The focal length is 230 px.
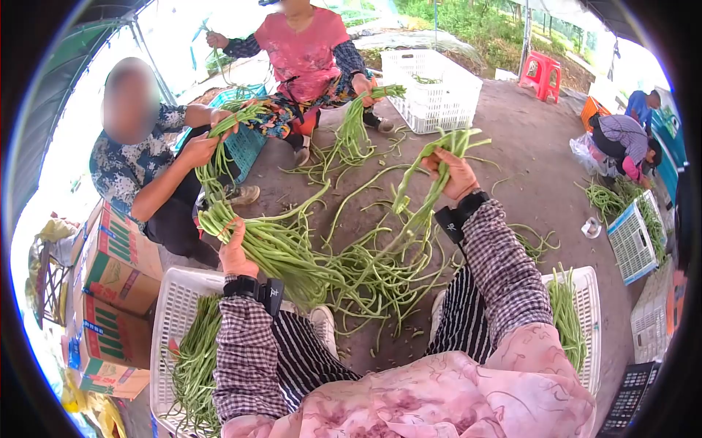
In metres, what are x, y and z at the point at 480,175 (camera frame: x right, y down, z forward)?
(0.608, -0.214, 0.919)

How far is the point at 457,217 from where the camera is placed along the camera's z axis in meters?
0.370

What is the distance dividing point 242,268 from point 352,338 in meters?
0.495

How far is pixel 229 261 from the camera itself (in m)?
0.338

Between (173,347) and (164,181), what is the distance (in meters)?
0.561

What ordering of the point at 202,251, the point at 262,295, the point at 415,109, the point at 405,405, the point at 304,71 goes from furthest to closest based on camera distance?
the point at 415,109, the point at 304,71, the point at 202,251, the point at 262,295, the point at 405,405

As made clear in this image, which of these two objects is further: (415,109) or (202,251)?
(415,109)

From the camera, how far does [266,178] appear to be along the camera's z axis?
1.102 m

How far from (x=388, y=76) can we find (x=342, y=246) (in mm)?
1122

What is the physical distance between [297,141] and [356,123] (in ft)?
1.320

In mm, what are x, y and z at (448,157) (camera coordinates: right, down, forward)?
(180, -117, 375)

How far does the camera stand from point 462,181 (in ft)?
1.219

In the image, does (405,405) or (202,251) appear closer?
(405,405)

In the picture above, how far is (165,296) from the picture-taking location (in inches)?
20.56

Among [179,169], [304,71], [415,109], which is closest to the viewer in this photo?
[179,169]

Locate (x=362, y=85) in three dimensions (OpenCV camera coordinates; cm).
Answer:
(4.1, -45.5, 66.0)

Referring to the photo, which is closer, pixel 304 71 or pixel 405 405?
pixel 405 405

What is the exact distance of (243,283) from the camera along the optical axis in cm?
38.7

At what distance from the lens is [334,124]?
1.254 meters

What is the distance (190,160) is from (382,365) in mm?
872

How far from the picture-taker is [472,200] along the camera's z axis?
350 millimetres

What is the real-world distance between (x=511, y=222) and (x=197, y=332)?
1.233m

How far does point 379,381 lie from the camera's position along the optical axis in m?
0.293
